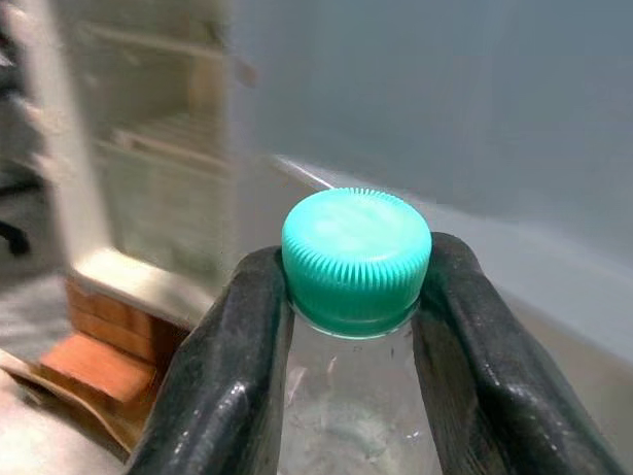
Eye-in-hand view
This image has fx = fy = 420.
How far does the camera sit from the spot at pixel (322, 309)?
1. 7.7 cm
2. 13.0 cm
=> 1
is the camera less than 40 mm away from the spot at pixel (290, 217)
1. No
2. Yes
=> 1
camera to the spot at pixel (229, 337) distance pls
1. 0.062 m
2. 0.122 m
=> 1
